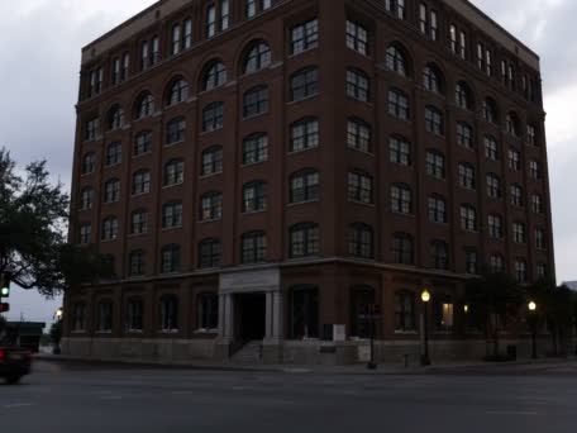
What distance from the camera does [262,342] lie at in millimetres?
41420

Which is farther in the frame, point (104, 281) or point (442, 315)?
point (104, 281)

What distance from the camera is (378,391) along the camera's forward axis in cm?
1781

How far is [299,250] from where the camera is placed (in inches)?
1607

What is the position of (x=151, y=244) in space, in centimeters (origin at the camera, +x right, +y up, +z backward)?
(-1046, -217, -5250)

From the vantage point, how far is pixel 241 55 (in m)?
47.4

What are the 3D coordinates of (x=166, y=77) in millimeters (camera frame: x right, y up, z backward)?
(-9609, 10911, -54196)

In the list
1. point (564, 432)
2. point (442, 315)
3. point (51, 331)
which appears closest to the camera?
point (564, 432)

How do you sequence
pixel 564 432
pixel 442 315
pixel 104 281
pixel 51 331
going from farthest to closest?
pixel 51 331 > pixel 104 281 > pixel 442 315 > pixel 564 432

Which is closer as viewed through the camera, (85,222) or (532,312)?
(532,312)

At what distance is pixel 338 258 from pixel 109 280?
2453 cm

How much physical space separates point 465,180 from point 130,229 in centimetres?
2658

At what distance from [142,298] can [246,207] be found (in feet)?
44.2

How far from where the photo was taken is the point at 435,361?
138 feet

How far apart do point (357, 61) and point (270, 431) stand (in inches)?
1385

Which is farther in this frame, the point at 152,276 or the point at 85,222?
the point at 85,222

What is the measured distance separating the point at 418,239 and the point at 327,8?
1591 cm

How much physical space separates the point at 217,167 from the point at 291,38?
1025 centimetres

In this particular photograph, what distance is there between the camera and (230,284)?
43905 millimetres

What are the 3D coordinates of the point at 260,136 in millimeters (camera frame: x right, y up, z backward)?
(-1853, 5240, -44740)

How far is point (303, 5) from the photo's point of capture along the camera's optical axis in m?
43.3

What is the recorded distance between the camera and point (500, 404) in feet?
46.9

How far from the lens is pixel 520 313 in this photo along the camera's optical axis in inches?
2186
